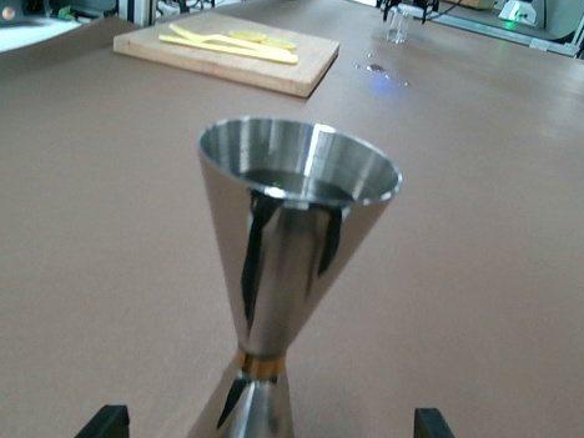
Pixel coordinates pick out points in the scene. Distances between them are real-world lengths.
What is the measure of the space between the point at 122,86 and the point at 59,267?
0.950ft

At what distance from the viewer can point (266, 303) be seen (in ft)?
0.362

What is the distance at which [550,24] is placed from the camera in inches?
104.41

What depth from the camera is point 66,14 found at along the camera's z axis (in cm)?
68.3

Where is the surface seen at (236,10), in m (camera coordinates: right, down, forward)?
(-0.118, -0.441, 1.037)

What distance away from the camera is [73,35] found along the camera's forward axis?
596 millimetres

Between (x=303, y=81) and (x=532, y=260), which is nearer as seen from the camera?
(x=532, y=260)

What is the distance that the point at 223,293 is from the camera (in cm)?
23.9

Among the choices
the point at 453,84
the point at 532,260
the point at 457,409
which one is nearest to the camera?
the point at 457,409

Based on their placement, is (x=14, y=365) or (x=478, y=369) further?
(x=478, y=369)

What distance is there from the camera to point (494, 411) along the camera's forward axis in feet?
0.670

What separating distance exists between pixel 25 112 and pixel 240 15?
2.258ft

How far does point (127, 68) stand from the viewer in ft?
1.740

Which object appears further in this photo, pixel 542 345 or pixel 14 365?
pixel 542 345

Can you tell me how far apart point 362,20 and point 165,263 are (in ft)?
4.134

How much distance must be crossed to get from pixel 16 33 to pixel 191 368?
0.548 m

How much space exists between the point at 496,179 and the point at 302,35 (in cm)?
49.3

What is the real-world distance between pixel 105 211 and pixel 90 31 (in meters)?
0.442

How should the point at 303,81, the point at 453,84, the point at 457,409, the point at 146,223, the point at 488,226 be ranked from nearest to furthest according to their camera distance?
the point at 457,409, the point at 146,223, the point at 488,226, the point at 303,81, the point at 453,84

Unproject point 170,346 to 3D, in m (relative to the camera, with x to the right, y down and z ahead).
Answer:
(-0.051, 0.054, 0.204)

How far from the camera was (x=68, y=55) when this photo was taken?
0.528m

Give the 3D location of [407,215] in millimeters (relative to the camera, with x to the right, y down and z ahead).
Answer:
(85, -3, 353)

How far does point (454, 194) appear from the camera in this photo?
0.406m
